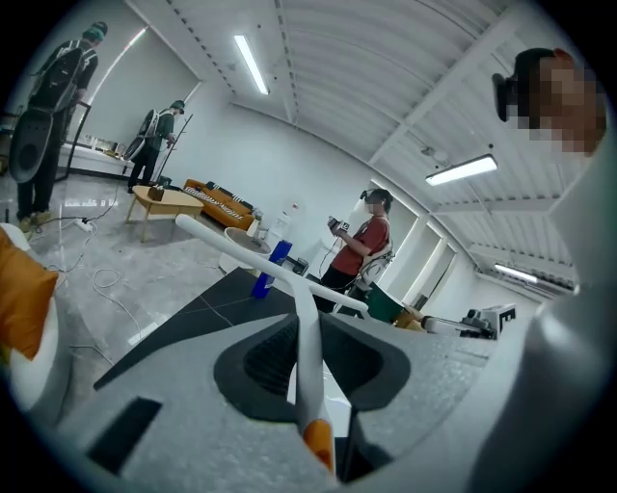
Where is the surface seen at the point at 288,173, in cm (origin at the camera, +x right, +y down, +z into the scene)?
(-44.4, -152.2, 298.4)

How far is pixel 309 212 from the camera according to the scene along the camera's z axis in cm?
309.6

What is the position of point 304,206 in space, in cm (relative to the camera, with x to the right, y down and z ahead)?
(-10.6, -79.6, 308.0)

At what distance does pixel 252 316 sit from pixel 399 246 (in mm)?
3827

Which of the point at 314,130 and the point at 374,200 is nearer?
the point at 374,200

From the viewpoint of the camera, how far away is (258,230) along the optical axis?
255.2 centimetres

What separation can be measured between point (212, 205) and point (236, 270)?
269.1 cm

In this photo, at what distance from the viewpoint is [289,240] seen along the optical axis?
124.39 inches

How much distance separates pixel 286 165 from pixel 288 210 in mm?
1066

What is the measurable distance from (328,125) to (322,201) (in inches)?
64.29

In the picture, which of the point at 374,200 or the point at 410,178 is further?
the point at 410,178

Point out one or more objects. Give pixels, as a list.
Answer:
- handle (307, 347)

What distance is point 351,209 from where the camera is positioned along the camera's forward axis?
10.171 ft

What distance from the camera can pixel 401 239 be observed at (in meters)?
3.27

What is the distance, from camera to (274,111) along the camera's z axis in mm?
2608

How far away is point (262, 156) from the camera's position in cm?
291.6

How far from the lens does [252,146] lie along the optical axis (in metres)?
2.87

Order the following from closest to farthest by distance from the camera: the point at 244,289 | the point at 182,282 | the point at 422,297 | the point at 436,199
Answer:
1. the point at 244,289
2. the point at 182,282
3. the point at 436,199
4. the point at 422,297
